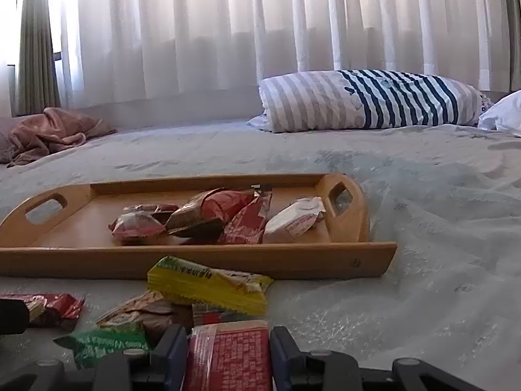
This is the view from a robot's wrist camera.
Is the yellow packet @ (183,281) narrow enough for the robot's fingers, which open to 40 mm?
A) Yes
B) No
A) Yes
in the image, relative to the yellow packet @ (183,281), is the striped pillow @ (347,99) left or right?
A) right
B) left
A) right
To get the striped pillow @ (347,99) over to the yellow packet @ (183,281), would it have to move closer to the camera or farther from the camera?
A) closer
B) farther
A) closer
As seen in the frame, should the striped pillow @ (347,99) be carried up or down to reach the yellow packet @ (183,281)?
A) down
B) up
A) down
